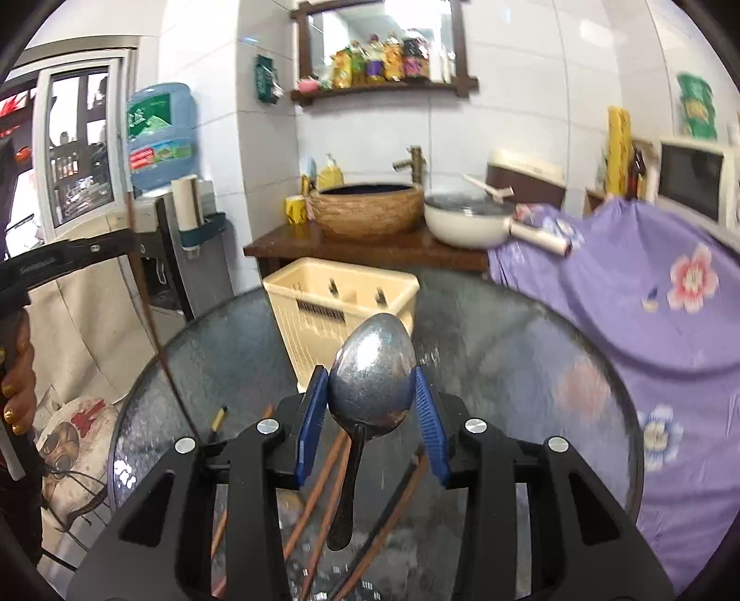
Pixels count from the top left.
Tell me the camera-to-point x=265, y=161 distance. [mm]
approx. 961 mm
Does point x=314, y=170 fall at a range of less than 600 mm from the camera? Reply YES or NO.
NO
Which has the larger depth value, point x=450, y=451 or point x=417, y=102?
point x=417, y=102
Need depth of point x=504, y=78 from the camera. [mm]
approx. 779 mm
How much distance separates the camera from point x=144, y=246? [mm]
approx. 761 mm
